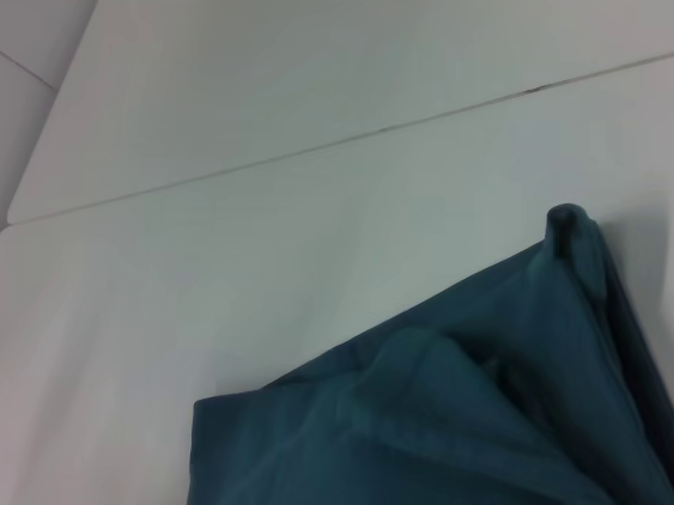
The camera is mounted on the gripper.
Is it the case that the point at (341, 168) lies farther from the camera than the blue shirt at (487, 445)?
yes
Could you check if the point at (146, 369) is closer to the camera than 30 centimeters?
no
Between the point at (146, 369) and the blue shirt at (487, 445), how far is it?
approx. 32 centimeters
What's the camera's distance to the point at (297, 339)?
approx. 47 centimeters
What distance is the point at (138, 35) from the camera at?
approx. 88 centimeters
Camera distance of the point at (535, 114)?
approx. 42 centimeters
